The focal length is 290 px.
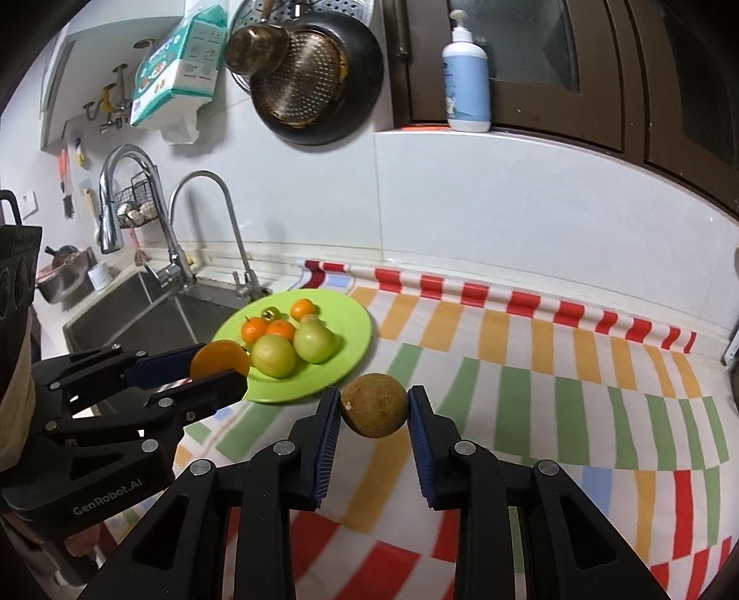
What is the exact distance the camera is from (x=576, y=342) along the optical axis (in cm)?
32.2

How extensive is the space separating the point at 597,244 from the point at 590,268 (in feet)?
0.121

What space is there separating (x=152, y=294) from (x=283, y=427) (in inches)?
25.06

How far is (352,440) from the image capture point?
0.250 metres

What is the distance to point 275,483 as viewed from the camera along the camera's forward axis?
63mm

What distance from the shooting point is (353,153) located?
1.202 ft

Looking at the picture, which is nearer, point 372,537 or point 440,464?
point 440,464

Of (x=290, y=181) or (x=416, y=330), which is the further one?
(x=290, y=181)

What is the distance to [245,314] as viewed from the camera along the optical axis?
403 millimetres

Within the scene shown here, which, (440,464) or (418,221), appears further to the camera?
(418,221)

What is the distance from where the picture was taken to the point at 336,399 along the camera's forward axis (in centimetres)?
11.1

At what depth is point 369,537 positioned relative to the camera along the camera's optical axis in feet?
0.569

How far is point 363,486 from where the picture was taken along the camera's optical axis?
0.211m

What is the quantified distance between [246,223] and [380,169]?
0.322 metres

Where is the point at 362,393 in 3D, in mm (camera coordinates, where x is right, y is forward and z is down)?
(-4, 108, 29)

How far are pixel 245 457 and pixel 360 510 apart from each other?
12.1 centimetres

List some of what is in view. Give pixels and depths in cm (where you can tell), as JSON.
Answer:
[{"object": "brownish-yellow round fruit", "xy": [374, 405], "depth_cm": 10.4}, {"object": "pump bottle", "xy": [467, 74]}, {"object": "green plate", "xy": [356, 323], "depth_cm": 37.0}]

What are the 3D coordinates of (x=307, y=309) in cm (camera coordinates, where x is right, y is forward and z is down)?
(-9.1, 38.8, -1.2)
